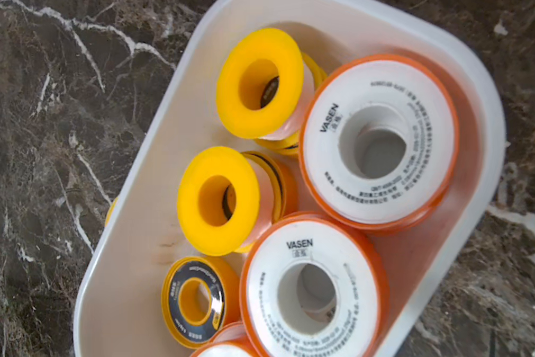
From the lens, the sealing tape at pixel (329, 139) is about seven inches away.
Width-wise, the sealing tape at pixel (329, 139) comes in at three inches.
